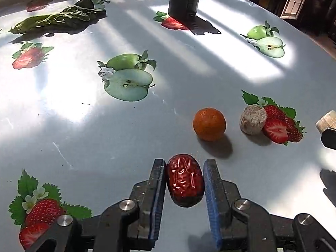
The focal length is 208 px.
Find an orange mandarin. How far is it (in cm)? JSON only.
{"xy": [209, 124], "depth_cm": 18.5}
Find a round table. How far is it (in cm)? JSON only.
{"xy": [68, 119], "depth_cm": 18.7}
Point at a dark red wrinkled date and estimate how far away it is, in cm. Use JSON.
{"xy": [184, 180], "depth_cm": 10.3}
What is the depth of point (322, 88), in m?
0.284
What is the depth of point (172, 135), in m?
0.197
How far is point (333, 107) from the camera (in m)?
0.264
